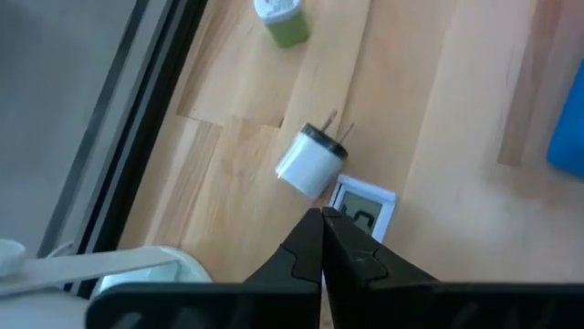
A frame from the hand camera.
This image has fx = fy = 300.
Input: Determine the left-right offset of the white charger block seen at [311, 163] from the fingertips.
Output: Around 0.1 cm left.
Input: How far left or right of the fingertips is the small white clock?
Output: Best guess: 3.0 cm right.
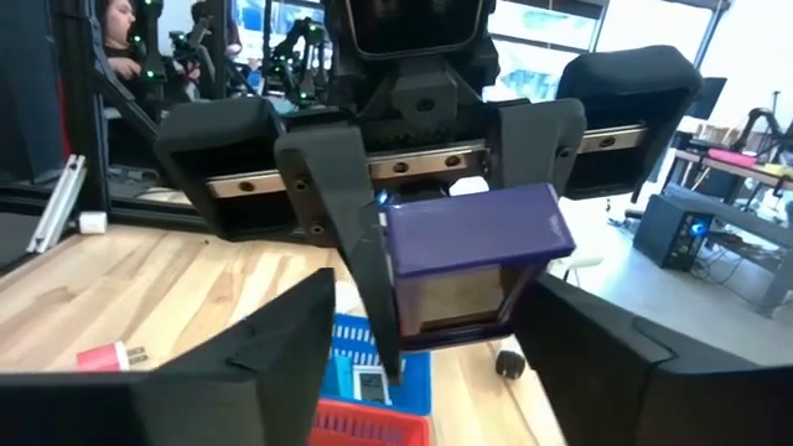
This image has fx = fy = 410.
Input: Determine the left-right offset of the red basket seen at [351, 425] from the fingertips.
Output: Around 4.4 cm left.
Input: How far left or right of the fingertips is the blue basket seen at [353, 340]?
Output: Best guess: 5.3 cm left.
